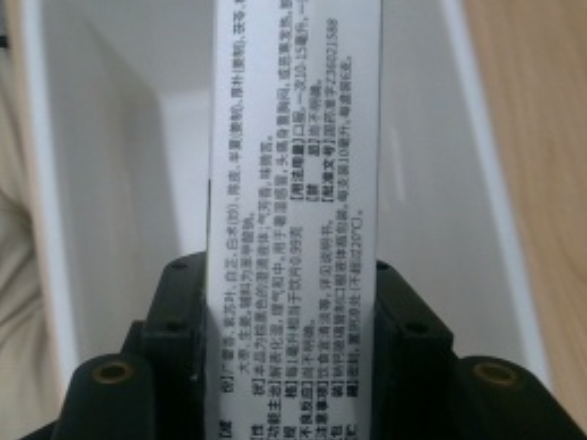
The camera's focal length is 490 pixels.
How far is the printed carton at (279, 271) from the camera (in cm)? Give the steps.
True span ≈ 2.9 cm
Edges: (208, 270), (376, 273)
Apparent span = √((376 − 208)² + (273 − 270)²) = 168 px
Distance = focal length × true span / apparent span = 490 × 2.9 / 168 = 8.5 cm
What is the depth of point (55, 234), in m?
0.192
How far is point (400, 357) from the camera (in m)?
0.076
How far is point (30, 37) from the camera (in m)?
0.206
